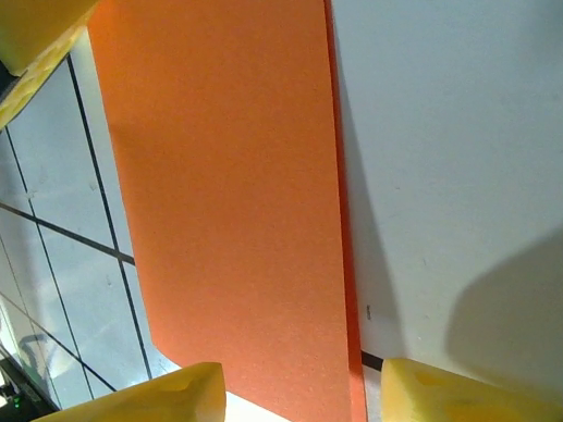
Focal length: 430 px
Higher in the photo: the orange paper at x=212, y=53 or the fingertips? The orange paper at x=212, y=53
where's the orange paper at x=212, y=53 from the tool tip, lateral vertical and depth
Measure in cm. Left: 2.1 centimetres, up: 6.3 centimetres, forward: 4.4 centimetres
